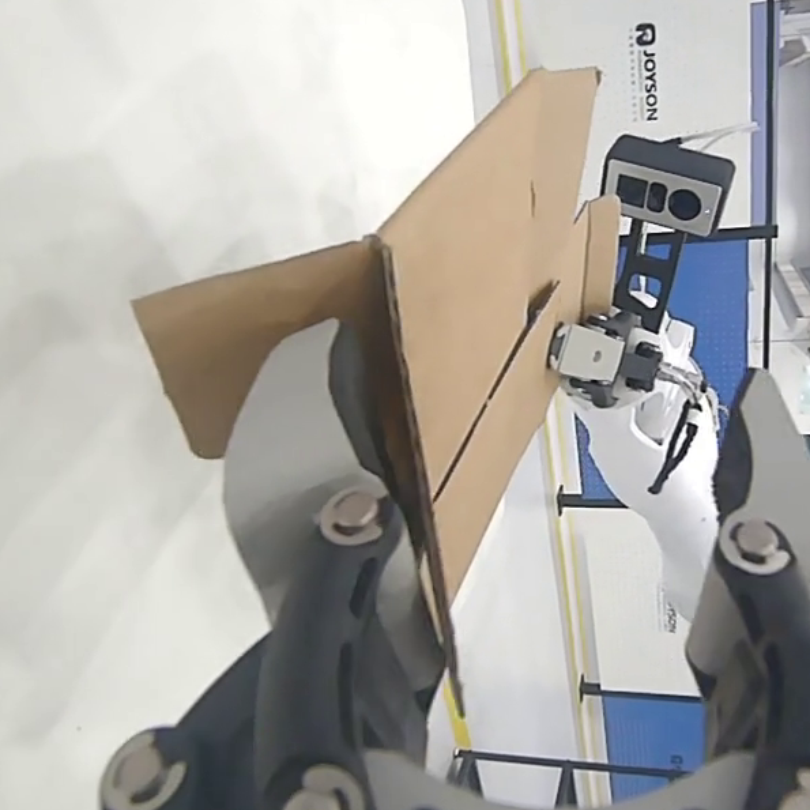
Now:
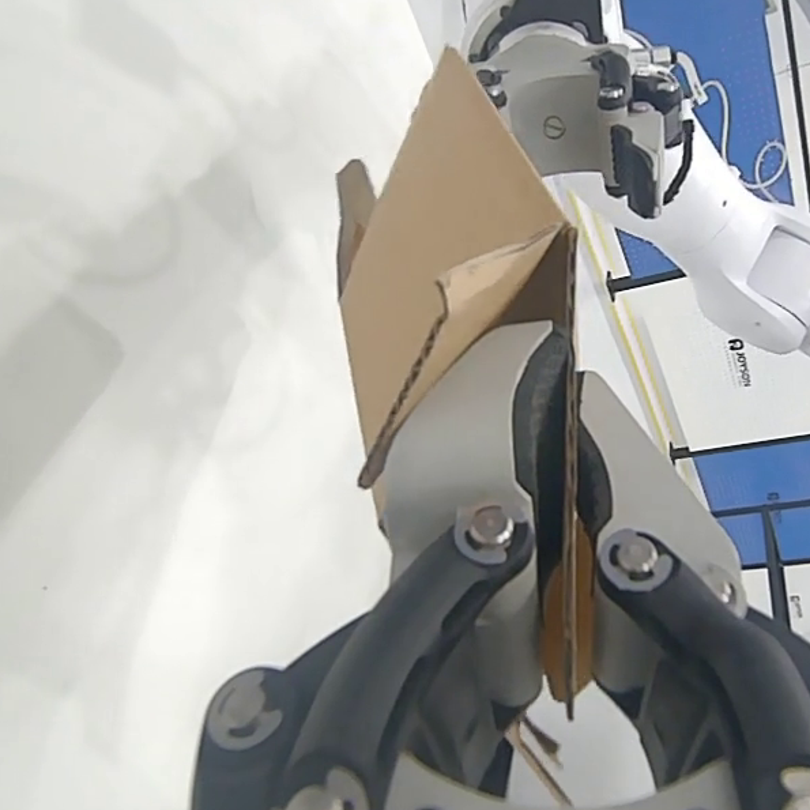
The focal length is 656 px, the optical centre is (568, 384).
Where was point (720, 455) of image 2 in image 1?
[629, 700]
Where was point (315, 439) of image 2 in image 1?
hidden
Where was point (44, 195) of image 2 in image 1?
hidden
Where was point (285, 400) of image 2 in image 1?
hidden
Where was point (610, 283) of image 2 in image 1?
[561, 497]
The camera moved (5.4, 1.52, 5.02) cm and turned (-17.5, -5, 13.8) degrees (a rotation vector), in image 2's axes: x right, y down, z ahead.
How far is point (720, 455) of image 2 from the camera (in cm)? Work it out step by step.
Match in image 1: (629, 700)
Lens distortion: small
With the camera's turn undone = (629, 700) rotated by (17.5, 5, -13.8) degrees = (725, 455)
Disparity in x = 725 - 720 = 5 px, too small to triangulate
Depth ≈ 398.9 cm
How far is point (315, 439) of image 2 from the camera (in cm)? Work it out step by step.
Match in image 1: hidden, so can't triangulate
Depth ≈ 39.2 cm
